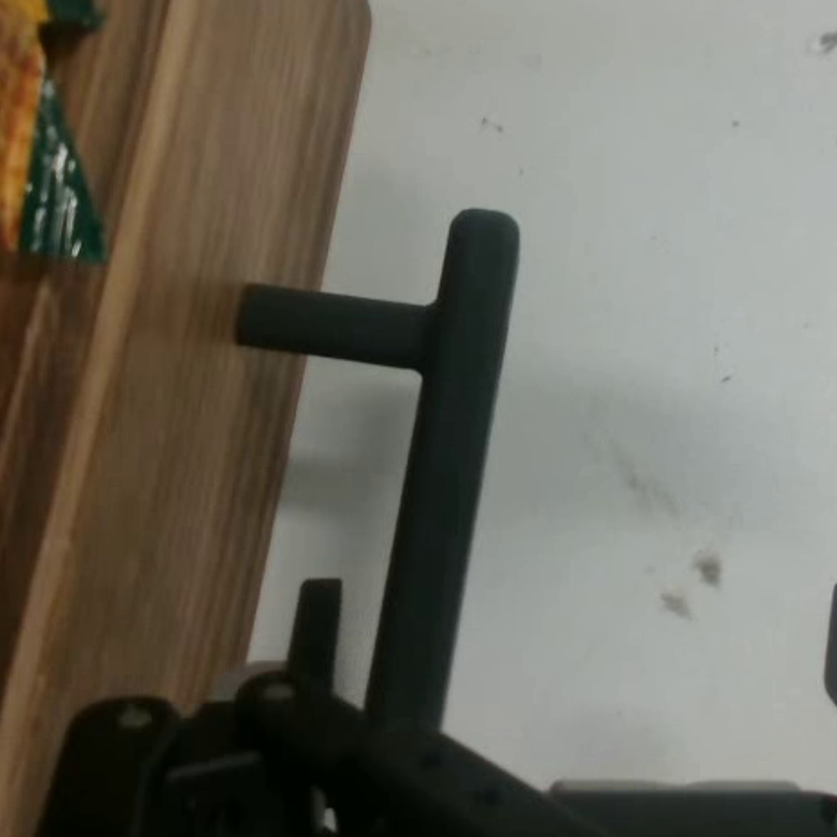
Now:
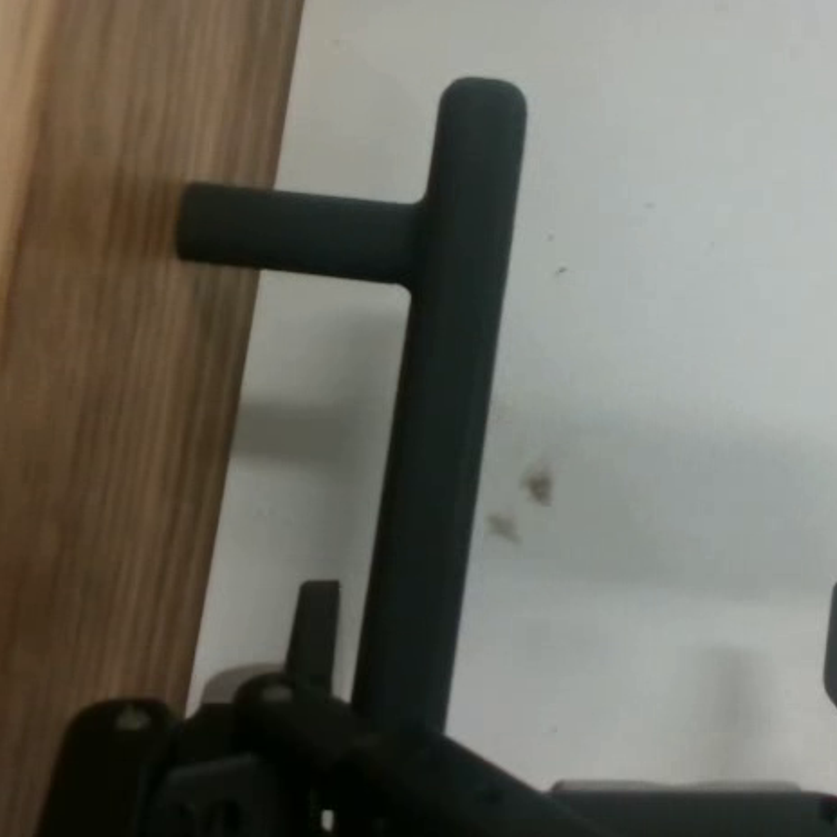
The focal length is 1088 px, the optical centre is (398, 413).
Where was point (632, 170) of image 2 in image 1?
[790, 292]
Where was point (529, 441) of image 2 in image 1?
[698, 528]
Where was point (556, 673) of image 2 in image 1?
[724, 739]
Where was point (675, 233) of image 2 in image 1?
[830, 349]
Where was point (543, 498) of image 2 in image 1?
[711, 580]
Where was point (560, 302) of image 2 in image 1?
[725, 405]
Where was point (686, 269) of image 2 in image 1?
out of view
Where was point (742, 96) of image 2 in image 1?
out of view
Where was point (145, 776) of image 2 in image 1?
on the gripper
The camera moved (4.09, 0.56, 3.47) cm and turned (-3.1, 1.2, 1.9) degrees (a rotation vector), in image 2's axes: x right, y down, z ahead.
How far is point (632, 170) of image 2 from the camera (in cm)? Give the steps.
Match in image 1: (790, 292)
Lens distortion: small
Without the rotation = (790, 292) rotated by (3.1, -1.2, -1.9) degrees = (762, 220)
Parallax in x = 762 - 632 = 130 px
Pixels from centre = 762 - 398 = 364 px
Depth = (focal length × move right - pixels from centre × move ahead) / parallax = (1088 × 4.09 - 364 × 3.47) / 130 = (4449.92 - 1263.08) / 130 = 3186.84 / 130 = 24.5 cm
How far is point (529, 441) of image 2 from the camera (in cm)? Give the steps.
Match in image 1: (698, 528)
Lens distortion: small
Without the rotation = (698, 528) rotated by (3.1, -1.2, -1.9) degrees = (675, 459)
Parallax in x = 675 - 529 = 146 px
Pixels from centre = 675 - 398 = 277 px
Depth = (focal length × move right - pixels from centre × move ahead) / parallax = (1088 × 4.09 - 277 × 3.47) / 146 = (4449.92 - 961.19) / 146 = 3488.73 / 146 = 23.9 cm
